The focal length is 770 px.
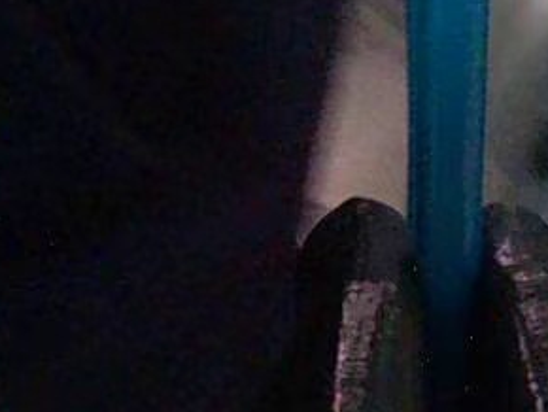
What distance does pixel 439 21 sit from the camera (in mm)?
75

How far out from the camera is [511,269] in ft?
0.244

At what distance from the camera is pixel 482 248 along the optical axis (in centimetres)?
7.9

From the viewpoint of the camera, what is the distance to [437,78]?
75 millimetres

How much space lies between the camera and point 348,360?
0.065 m

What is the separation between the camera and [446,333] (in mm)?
79

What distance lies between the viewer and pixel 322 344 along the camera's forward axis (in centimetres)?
6.7
